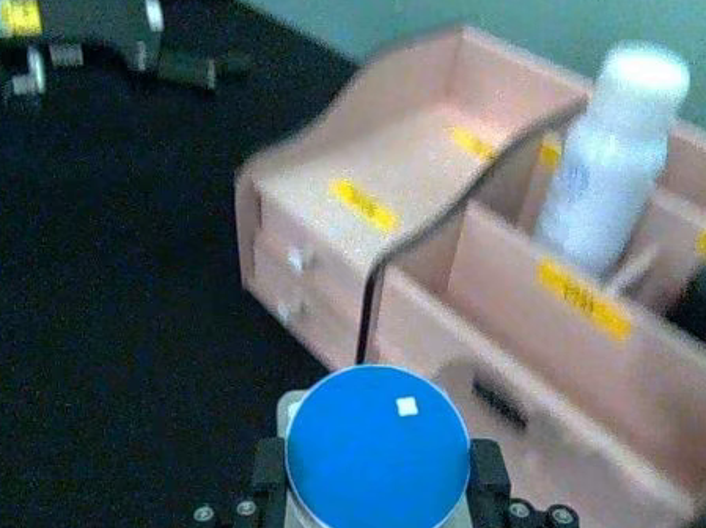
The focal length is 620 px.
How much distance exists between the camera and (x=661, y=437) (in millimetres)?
283

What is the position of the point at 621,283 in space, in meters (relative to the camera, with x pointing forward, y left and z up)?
(0.291, -0.126, -0.009)

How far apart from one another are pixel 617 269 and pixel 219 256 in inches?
10.02

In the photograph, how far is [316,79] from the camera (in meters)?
0.645

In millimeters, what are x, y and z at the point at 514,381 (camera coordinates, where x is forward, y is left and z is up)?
(258, -68, -49)

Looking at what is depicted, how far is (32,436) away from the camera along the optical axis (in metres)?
0.320

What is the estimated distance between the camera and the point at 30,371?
1.145 ft

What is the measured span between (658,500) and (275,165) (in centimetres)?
25.5

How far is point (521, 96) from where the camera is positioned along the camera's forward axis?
0.400 metres

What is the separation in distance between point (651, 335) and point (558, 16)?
1.058 ft

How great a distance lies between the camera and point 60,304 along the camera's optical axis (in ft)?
1.272

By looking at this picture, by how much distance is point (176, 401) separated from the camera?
0.342 meters

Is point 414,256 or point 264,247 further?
point 264,247

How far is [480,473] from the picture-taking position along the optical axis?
0.475 feet

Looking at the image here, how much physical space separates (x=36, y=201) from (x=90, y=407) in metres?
0.199

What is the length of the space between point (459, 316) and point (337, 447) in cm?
20.7

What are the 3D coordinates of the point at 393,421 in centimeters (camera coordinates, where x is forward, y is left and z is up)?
(15.4, -1.0, -3.9)

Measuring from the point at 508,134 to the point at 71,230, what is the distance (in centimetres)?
31.3

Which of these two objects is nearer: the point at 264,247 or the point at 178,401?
the point at 178,401

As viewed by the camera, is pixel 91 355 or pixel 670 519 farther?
pixel 91 355

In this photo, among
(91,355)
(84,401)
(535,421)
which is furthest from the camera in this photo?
(91,355)

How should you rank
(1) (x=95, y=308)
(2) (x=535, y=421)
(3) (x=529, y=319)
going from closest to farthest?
(2) (x=535, y=421) → (3) (x=529, y=319) → (1) (x=95, y=308)

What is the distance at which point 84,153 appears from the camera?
20.04 inches
